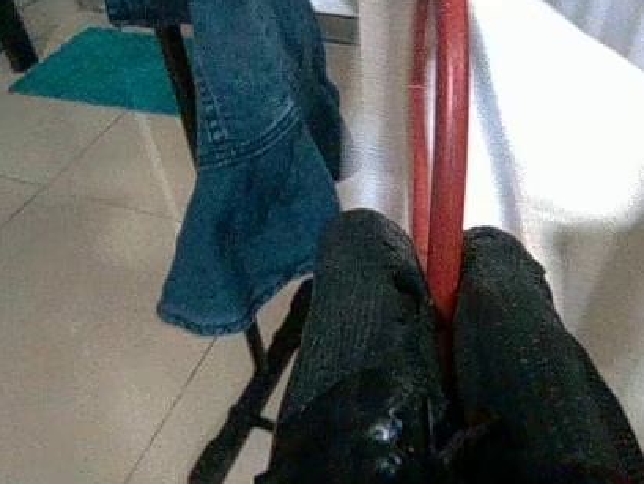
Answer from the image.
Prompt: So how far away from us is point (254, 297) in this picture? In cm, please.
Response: It's roughly 44.3 centimeters from the lens.

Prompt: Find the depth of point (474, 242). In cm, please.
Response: Around 8.7 centimeters.

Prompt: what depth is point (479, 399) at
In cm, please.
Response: Around 6.5 centimeters.

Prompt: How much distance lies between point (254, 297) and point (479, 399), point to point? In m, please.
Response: Around 0.384 meters, point to point.

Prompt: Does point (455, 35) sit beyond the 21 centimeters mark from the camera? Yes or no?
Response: No

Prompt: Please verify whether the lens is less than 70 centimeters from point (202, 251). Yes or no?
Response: Yes

